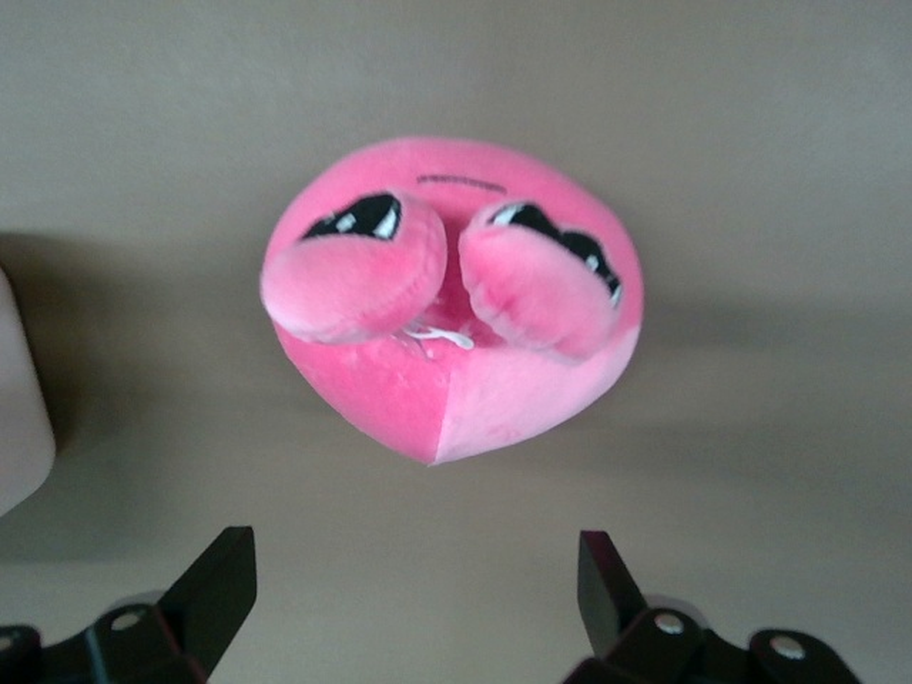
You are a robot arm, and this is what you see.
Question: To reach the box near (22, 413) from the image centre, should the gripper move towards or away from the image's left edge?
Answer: Towards

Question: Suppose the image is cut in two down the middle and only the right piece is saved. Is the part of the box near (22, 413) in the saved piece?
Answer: No

